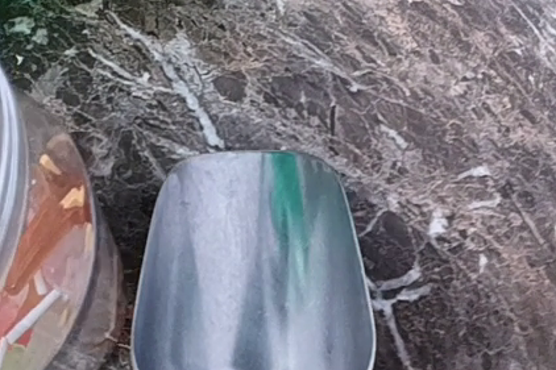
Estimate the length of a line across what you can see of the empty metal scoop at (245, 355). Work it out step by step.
True size ≈ 5.7 cm
Edges: (135, 359), (373, 352)
Size in the image = √((373 − 135)² + (359 − 352)²) = 238 px
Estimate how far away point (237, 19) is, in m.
0.207
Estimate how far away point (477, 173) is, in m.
0.211
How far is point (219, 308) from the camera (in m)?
0.119
